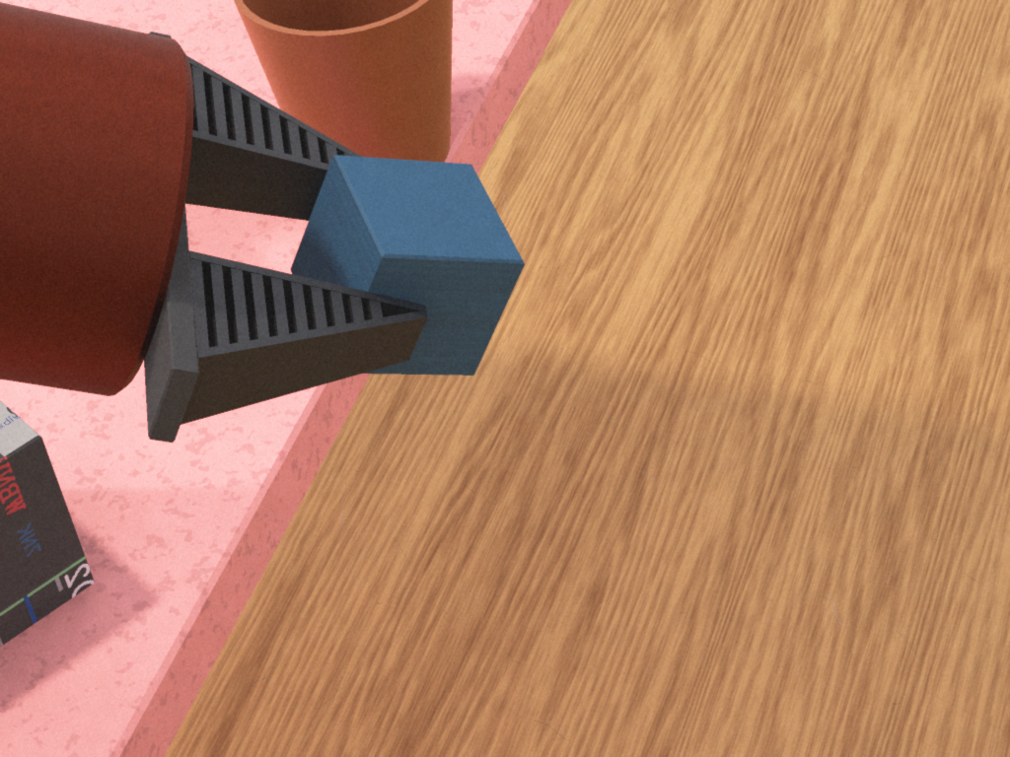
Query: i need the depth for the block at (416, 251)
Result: Depth: 20.7 inches.
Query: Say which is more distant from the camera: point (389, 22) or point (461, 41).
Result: Point (461, 41) is deeper.
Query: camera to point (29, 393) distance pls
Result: I'd say 33.6 inches.
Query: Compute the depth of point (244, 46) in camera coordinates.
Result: Estimated at 39.5 inches.
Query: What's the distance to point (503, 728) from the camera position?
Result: The camera is 62.9 inches from point (503, 728).
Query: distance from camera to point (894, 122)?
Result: I'd estimate 80.3 inches.
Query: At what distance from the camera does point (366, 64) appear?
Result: It's roughly 33.8 inches from the lens.
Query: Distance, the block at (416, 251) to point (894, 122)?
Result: Looks like 61.8 inches.
